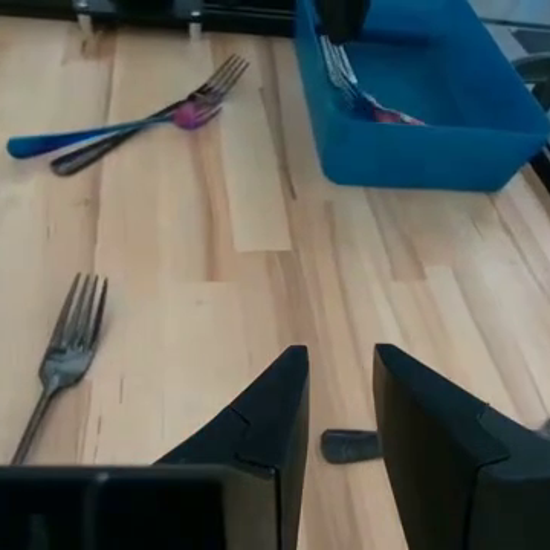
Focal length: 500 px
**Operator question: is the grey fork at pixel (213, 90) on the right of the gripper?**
no

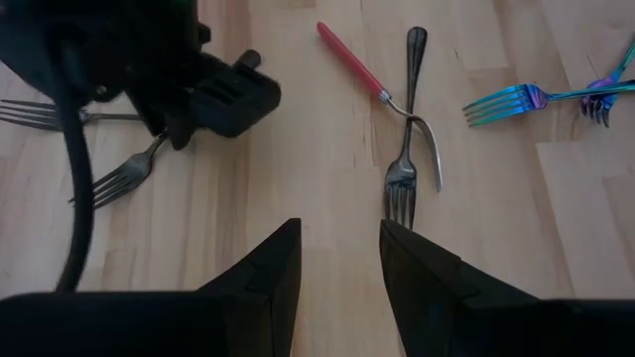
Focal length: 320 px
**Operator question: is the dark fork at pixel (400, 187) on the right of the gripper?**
yes

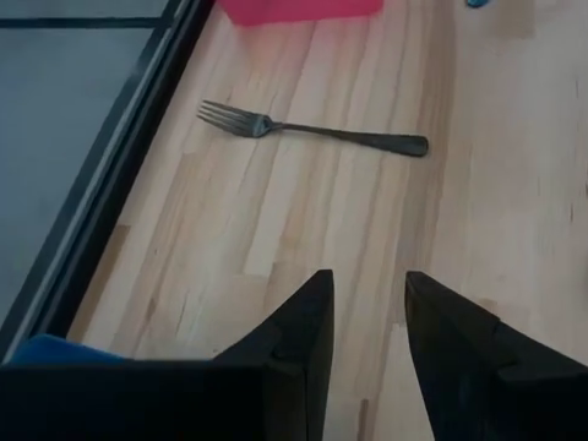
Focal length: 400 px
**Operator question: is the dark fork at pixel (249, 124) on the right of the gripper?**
no

